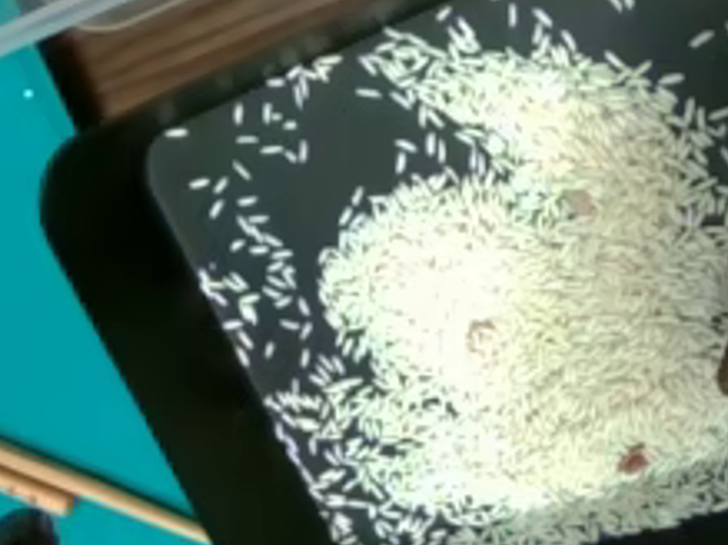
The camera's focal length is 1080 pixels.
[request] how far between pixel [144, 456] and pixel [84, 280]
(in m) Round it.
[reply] 0.08m
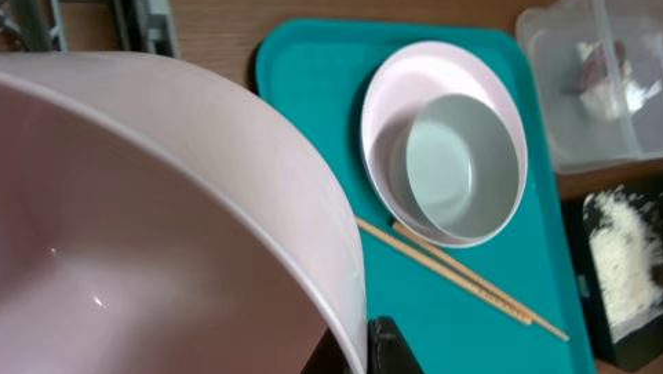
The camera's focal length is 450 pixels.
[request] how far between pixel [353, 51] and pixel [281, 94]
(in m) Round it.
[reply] 0.08m
